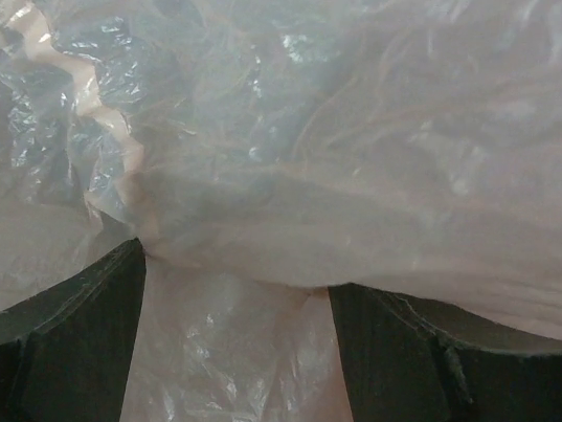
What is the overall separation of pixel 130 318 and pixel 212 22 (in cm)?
9.7

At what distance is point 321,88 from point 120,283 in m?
0.08

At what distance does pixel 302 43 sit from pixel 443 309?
0.295 feet

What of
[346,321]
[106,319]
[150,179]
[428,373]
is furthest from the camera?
[150,179]

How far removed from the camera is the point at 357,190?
13.7 cm

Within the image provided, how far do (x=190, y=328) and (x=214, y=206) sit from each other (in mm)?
42

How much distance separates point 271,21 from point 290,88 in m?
0.02

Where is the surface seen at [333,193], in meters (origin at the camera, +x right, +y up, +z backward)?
(0.015, 0.005, -0.138)

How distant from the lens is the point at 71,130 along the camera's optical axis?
15.1cm

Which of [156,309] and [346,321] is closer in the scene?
[346,321]

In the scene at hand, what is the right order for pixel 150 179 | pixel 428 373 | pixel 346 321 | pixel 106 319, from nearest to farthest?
pixel 428 373 < pixel 106 319 < pixel 346 321 < pixel 150 179

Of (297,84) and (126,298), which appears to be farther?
(297,84)

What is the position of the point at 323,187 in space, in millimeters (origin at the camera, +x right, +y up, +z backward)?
(13, 7, -138)

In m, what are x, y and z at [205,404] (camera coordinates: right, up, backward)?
(-0.024, -0.062, -0.145)

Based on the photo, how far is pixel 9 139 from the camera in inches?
6.05

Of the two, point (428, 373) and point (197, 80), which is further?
point (197, 80)

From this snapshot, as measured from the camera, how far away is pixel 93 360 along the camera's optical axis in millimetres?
94

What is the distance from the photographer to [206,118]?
0.469 ft

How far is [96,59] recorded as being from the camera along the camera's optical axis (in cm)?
15.0

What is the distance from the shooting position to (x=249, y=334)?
15.1cm

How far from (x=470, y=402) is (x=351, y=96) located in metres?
0.10

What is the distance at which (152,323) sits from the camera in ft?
0.49

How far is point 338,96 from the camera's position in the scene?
0.461ft
